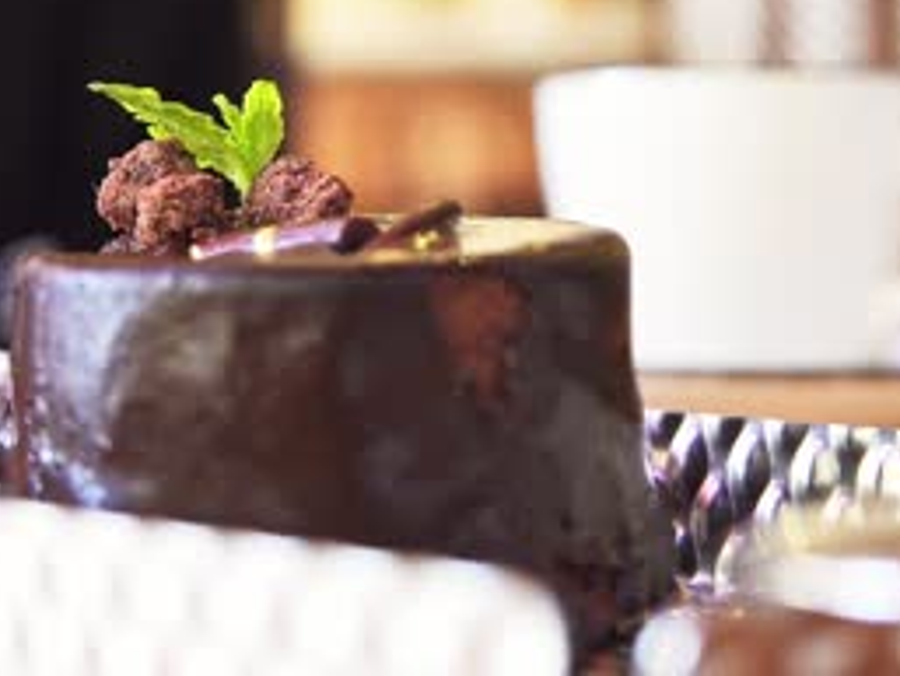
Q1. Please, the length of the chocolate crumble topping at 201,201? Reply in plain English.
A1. The longest measurement of the chocolate crumble topping at 201,201 is around 33 millimeters.

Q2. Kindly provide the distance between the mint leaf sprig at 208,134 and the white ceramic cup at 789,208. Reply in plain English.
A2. The distance from the mint leaf sprig at 208,134 to the white ceramic cup at 789,208 is 217 millimeters.

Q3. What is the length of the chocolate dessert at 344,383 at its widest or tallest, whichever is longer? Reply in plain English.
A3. Measured along its longest side, the chocolate dessert at 344,383 is about 76 millimeters.

